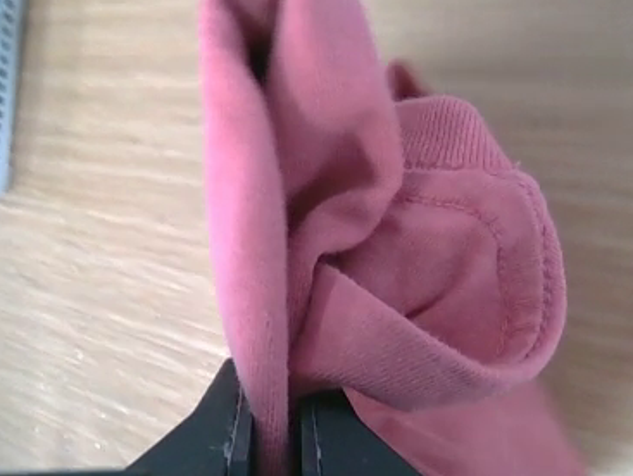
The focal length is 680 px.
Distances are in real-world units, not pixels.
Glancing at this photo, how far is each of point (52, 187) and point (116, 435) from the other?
0.660 ft

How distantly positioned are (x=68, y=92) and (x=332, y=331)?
1.514 ft

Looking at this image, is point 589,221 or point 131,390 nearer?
point 589,221

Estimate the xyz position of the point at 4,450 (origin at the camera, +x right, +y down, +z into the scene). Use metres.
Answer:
(-0.285, 0.194, 0.593)

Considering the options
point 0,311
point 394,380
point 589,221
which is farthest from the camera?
point 0,311

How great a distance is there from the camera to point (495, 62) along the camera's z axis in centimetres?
33.3

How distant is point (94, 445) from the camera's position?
520 millimetres

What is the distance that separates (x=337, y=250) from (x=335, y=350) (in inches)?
0.77

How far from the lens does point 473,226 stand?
0.501 ft

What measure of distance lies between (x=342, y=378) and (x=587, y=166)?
0.237 m

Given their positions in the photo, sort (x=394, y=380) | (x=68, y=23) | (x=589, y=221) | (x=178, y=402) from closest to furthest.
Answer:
(x=394, y=380), (x=589, y=221), (x=178, y=402), (x=68, y=23)

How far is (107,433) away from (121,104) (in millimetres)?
249

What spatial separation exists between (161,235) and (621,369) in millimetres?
299

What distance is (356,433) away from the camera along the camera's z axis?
0.093 metres

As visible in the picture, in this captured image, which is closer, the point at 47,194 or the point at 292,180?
the point at 292,180

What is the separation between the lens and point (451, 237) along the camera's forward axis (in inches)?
5.94

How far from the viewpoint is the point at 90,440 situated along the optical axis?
0.522 metres

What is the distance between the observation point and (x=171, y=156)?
0.456 meters

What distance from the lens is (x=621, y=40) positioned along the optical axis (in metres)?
0.302

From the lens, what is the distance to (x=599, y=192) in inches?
12.17

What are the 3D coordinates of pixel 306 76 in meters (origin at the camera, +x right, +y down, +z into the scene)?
(-0.002, -0.026, 0.114)

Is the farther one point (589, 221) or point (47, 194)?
point (47, 194)

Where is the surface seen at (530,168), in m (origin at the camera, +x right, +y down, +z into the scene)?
(0.101, -0.033, 0.326)
